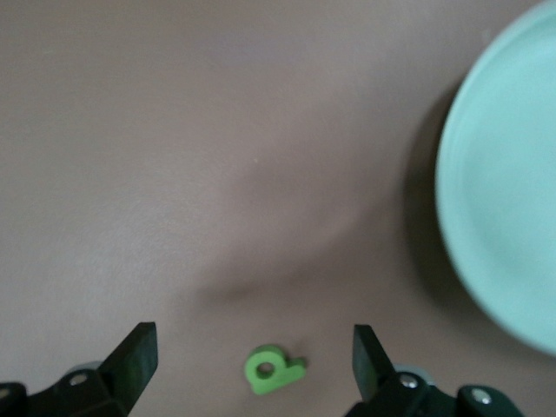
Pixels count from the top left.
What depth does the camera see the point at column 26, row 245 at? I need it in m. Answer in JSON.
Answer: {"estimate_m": 0.20}
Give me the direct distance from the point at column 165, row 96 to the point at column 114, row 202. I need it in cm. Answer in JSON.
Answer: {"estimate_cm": 7}
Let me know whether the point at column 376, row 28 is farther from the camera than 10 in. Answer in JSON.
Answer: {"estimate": false}
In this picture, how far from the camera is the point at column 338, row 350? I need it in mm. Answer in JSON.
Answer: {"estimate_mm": 206}
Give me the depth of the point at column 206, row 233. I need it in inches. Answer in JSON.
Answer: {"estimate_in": 8}
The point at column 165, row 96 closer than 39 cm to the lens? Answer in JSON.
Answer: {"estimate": true}
